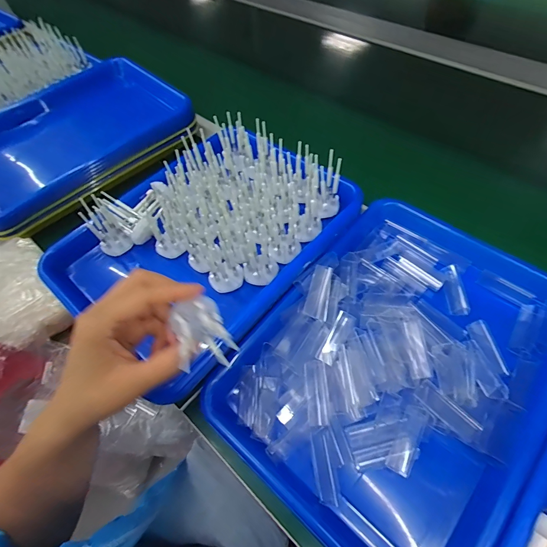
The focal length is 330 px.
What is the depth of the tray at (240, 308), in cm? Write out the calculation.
Edges: (358, 186), (146, 398)
Physical span ≈ 36.4 cm
Span in pixels = √((358 - 146)² + (398 - 186)²) = 300 px
Depth = focal length · physical span / span in pixels = 330 · 36.4 / 300 = 40.0 cm
